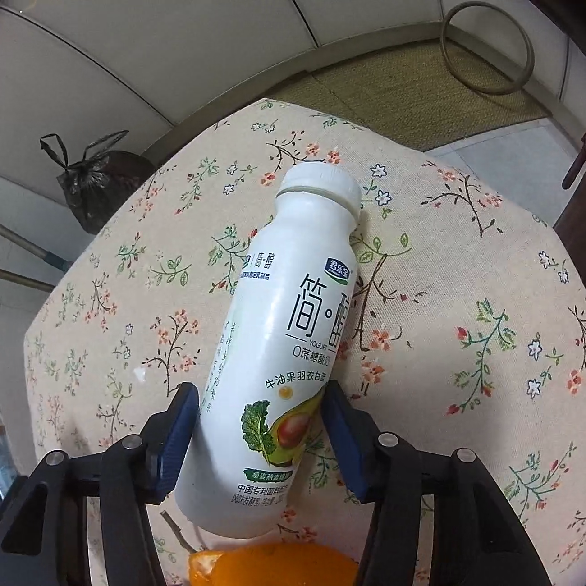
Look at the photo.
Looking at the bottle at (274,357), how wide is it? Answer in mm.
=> 43
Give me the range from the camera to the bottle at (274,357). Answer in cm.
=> 9
